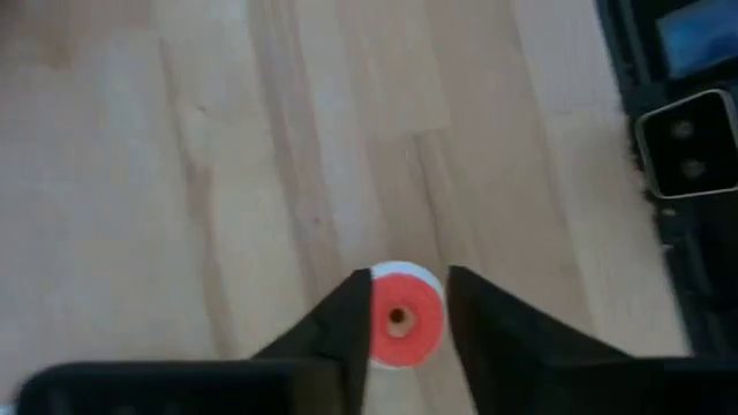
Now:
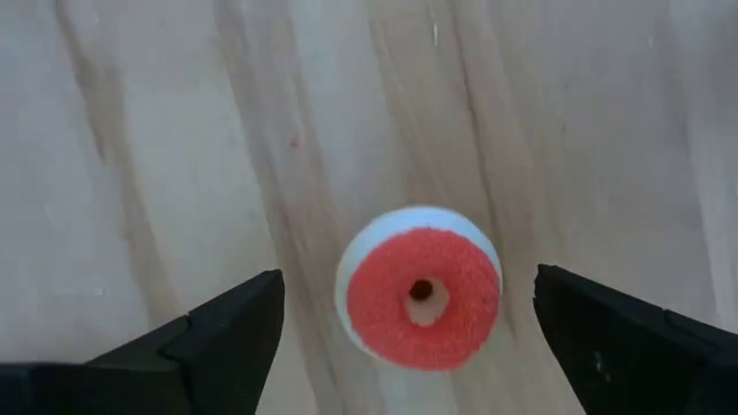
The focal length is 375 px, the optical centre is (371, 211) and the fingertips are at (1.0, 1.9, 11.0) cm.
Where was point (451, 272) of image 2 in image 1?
[416, 302]
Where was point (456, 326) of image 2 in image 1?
[418, 336]
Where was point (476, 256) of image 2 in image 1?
[431, 292]
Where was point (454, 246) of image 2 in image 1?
[418, 285]
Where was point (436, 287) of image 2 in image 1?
[407, 312]
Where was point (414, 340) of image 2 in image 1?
[394, 347]
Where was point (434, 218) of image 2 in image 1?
[405, 268]
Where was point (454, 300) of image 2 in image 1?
[419, 320]
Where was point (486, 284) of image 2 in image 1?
[436, 309]
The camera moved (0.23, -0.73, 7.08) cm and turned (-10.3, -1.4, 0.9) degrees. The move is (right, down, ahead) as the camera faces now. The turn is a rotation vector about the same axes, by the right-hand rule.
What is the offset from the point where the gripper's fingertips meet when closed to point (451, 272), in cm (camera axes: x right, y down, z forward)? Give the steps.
Match in image 1: (416, 302)
Lens distortion: small
Corrected for the turn = (416, 302) rotated by (10.3, 1.4, -0.9) degrees = (425, 232)
Parallax in y = 232 - 272 = -40 px
Pixels from centre = 232 - 211 = 21 px
Depth = (focal length * move down - pixels from centre * move ahead) / parallax = (375 * (-0.73) - 21 * 7.08) / (-40) = (-273.75 - 148.68) / (-40) = -422.43 / (-40) = 10.6 cm
Right of the camera = (x - centre x) * depth / focal length = (451 - 371) * 10.6 / 375 = 2.3 cm
Down from the camera = (y - centre y) * depth / focal length = (272 - 211) * 10.6 / 375 = 1.7 cm
Offset = (right, down, depth) - fingertips = (2.3, 1.7, 10.6) - (1.0, 1.9, 11.0) = (1.3, -0.2, -0.4) cm
Between the fingers? yes
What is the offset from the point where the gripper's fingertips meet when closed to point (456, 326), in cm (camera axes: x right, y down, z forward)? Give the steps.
Match in image 1: (418, 336)
Lens distortion: small
Corrected for the turn = (418, 336) rotated by (10.3, 1.4, -0.9) degrees = (427, 264)
Parallax in y = 264 - 326 = -62 px
Pixels from centre = 264 - 211 = 53 px
Depth = (focal length * move down - pixels from centre * move ahead) / parallax = (375 * (-0.73) - 53 * 7.08) / (-62) = (-273.75 - 375.24) / (-62) = -648.99 / (-62) = 10.5 cm
Right of the camera = (x - centre x) * depth / focal length = (456 - 371) * 10.5 / 375 = 2.4 cm
Down from the camera = (y - centre y) * depth / focal length = (326 - 211) * 10.5 / 375 = 3.2 cm
Offset = (right, down, depth) - fingertips = (2.4, 3.2, 10.5) - (1.0, 1.9, 11.0) = (1.4, 1.3, -0.5) cm
Between the fingers? maybe
